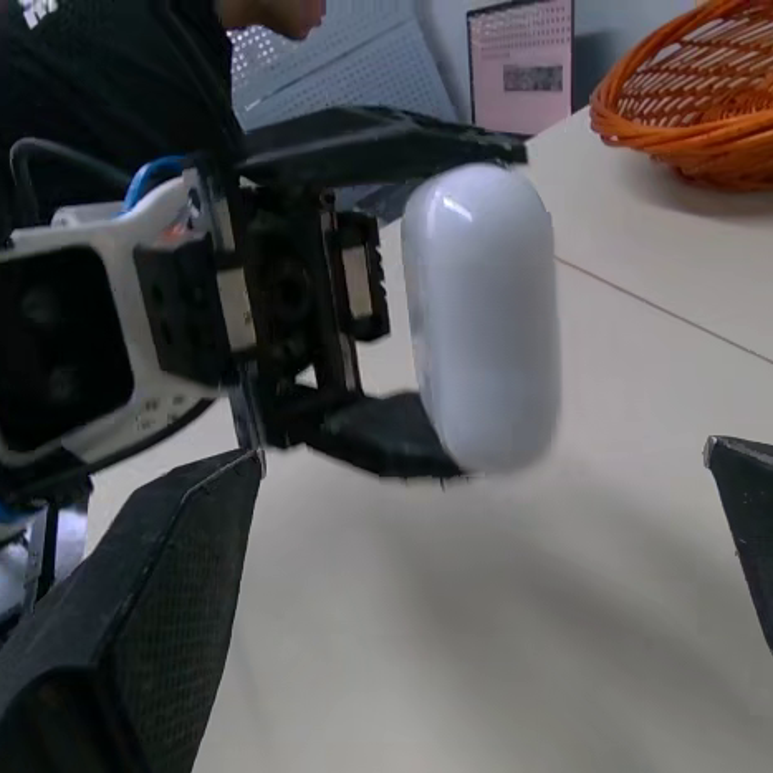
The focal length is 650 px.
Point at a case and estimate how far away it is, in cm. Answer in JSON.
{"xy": [482, 316], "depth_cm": 9.3}
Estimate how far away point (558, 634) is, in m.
0.247
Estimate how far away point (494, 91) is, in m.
1.042
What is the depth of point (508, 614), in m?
0.263
